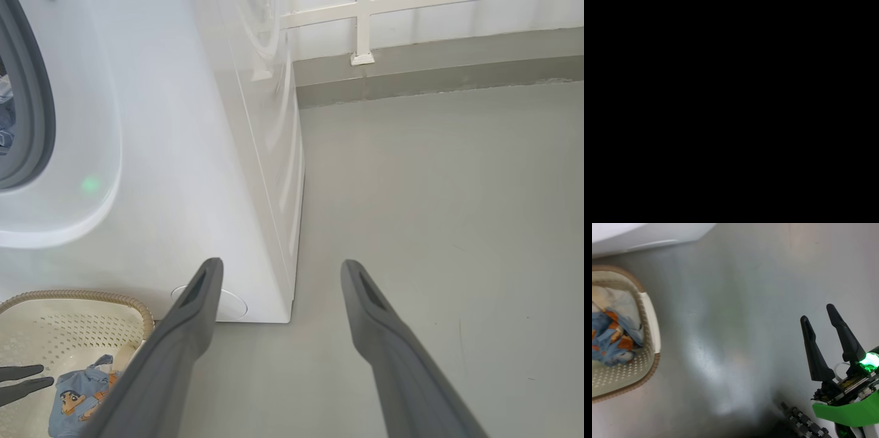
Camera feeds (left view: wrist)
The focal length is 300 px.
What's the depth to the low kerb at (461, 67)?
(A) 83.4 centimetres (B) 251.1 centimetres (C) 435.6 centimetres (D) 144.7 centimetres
(A)

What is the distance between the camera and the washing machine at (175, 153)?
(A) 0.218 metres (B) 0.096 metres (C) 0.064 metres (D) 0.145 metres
(A)

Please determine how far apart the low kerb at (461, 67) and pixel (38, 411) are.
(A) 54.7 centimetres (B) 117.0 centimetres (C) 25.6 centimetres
(B)

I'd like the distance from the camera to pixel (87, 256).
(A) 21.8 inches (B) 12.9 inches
(B)

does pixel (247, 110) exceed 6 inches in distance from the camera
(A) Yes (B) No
(A)

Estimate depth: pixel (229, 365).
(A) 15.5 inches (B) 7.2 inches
(A)

